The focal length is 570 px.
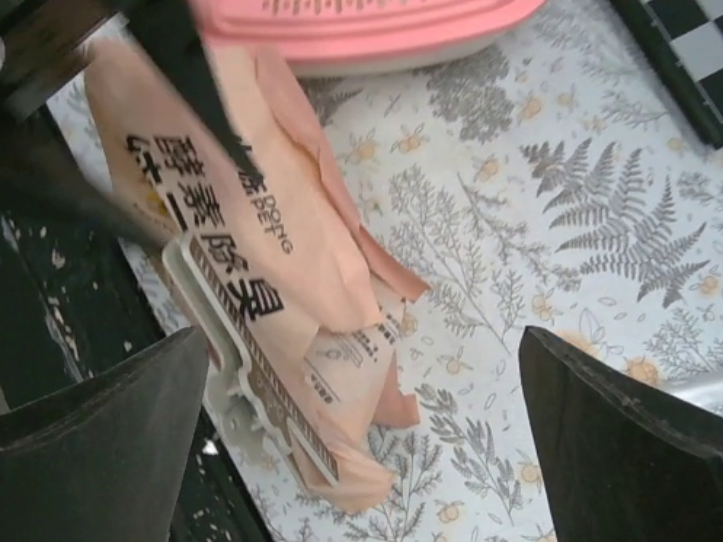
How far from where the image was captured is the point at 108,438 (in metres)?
0.094

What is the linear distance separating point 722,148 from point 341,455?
0.360m

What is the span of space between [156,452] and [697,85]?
0.445 m

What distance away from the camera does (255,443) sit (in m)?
0.405

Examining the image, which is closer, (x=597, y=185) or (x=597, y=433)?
(x=597, y=433)

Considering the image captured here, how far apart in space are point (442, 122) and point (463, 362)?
18.1 cm

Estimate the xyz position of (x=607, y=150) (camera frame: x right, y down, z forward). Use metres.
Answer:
(0.185, -0.091, 0.425)

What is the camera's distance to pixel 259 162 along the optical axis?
299 mm

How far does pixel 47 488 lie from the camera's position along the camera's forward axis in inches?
3.01

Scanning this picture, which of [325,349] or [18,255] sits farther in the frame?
[18,255]

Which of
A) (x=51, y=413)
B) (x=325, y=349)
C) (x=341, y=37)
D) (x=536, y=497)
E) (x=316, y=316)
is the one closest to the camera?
(x=51, y=413)

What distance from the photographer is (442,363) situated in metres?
0.406

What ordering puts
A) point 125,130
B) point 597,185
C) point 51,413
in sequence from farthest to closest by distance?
point 597,185 > point 125,130 > point 51,413

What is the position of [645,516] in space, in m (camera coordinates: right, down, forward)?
(0.041, 0.036, 0.082)

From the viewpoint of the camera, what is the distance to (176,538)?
398 millimetres

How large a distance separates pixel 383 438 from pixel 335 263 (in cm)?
15.3

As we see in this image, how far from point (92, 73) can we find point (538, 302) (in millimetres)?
313

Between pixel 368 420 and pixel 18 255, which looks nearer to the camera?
pixel 368 420

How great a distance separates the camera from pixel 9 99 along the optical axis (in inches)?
7.94

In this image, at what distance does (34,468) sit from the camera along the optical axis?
74mm

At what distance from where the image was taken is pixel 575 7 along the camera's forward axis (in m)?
0.444

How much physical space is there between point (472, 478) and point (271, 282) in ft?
0.721

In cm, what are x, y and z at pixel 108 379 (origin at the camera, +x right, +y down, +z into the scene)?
(-4.7, 2.0, 10.5)
